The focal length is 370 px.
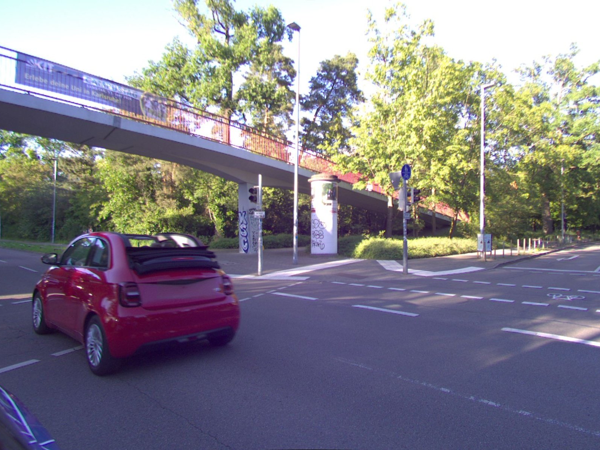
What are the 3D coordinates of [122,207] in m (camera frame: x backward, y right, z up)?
(-29.94, -13.94, 1.36)

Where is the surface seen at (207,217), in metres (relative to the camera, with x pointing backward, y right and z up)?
(-32.83, -7.97, 0.64)

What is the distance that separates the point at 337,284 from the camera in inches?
447

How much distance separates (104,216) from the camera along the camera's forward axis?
29.1 metres

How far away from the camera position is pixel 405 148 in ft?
63.2

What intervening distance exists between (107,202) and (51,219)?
15.0 m

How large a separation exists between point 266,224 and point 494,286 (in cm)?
2309

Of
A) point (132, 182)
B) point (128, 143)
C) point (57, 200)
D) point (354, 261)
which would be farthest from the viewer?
point (57, 200)

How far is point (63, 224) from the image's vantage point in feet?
135

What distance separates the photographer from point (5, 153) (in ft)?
202

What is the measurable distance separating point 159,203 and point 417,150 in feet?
67.0

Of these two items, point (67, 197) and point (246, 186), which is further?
point (67, 197)

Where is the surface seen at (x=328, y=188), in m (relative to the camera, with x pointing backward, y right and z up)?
(-18.59, 1.44, 1.79)

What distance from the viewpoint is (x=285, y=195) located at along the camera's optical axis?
35570mm

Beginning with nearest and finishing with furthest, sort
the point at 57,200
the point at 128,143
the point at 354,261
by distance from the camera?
the point at 128,143 → the point at 354,261 → the point at 57,200

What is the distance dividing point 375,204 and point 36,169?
46904 millimetres

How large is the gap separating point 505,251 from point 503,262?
849 centimetres

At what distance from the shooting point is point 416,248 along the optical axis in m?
18.9

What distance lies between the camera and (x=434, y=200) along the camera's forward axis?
3015cm

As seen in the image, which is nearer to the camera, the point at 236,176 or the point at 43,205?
the point at 236,176

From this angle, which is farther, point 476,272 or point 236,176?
point 236,176

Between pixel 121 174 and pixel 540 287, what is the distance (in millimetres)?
27578

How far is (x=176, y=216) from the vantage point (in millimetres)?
28445
